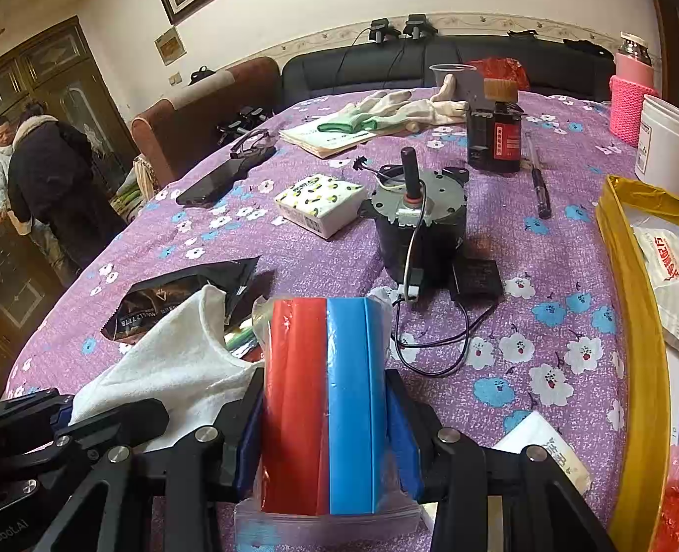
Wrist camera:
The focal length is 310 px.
Which one's further back, pixel x=347, y=449 or the dark bottle located at x=500, y=133? Tell me briefly.
Answer: The dark bottle located at x=500, y=133.
Work out how far pixel x=469, y=188 is from the camera's viewpoint. Tell me briefly.
Answer: The depth is 0.247 m.
How far off is pixel x=171, y=367 from whoever took this picture? Tell me briefly.
Answer: Estimated at 0.113 m.
Depth estimate for pixel x=235, y=106, please. Tell me briefly.
Answer: Somewhere near 1.401 m.
